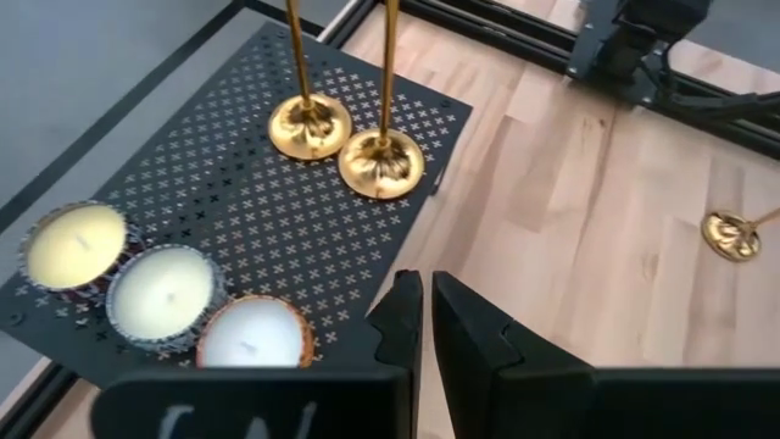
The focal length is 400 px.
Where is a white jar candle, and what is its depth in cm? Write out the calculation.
Pixel: (258, 333)
Endpoints: (205, 331), (310, 331)
Apparent size = 310 − 205 = 105 px
Physical size ≈ 5.8 cm
Depth = focal length × physical size / apparent size = 400 × 5.8 / 105 = 22.1 cm
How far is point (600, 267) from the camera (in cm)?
44.9
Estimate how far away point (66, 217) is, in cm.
24.4
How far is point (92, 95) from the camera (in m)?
1.49
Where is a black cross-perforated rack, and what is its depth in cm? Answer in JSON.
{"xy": [301, 239], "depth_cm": 28.7}
